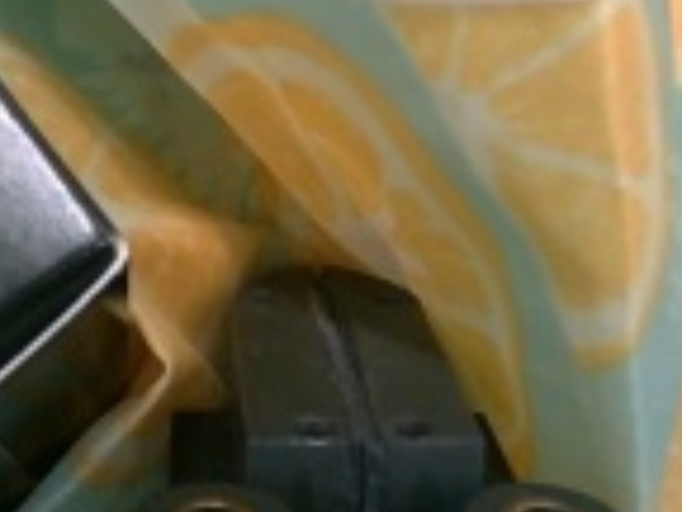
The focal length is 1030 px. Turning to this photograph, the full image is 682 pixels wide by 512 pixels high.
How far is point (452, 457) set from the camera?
3.09 inches

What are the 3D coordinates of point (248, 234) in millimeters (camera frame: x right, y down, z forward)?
(-9, -2, 93)

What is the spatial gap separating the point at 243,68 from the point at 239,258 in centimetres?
1.8

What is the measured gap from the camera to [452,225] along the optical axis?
83 mm

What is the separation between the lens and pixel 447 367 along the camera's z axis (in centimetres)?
8.6

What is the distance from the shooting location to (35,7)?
9.0cm

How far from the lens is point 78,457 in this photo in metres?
0.079

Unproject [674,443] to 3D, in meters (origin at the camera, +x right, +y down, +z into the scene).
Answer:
(0.027, 0.015, 0.087)

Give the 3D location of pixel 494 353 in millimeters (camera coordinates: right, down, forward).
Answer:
(12, 8, 86)

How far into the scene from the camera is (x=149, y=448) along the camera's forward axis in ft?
0.273

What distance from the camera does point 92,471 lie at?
7.9 centimetres

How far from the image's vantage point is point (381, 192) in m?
0.084

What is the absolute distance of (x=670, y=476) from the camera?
8.7 centimetres
